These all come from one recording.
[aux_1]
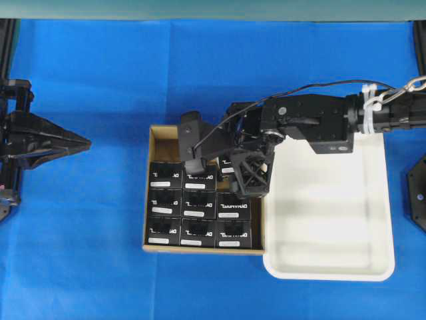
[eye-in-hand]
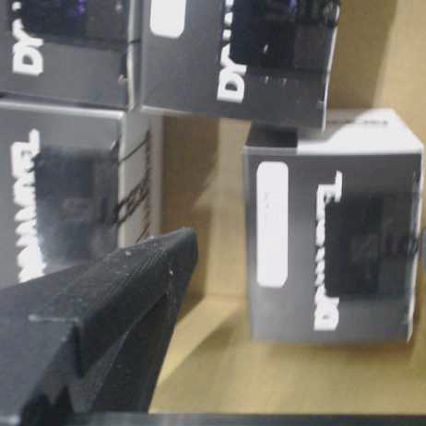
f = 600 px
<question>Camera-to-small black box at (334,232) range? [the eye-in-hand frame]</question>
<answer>Its depth is about 6.4 in.</answer>
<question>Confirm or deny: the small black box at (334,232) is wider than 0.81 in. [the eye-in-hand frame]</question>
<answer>yes</answer>
